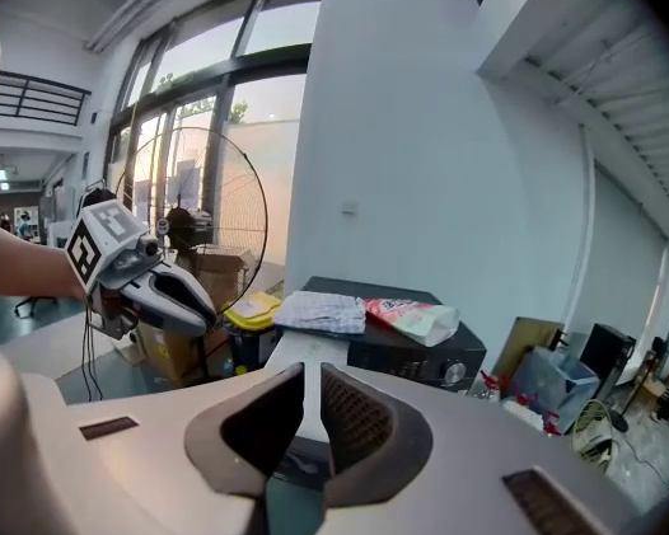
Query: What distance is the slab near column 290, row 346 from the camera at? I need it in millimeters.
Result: 465
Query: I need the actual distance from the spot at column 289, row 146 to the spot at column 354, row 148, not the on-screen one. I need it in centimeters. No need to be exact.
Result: 67
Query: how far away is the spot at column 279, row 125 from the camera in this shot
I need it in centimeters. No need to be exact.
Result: 141
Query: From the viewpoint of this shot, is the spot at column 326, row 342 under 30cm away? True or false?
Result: false
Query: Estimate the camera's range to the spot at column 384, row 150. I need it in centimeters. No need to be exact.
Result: 106
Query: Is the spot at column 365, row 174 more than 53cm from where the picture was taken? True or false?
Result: true
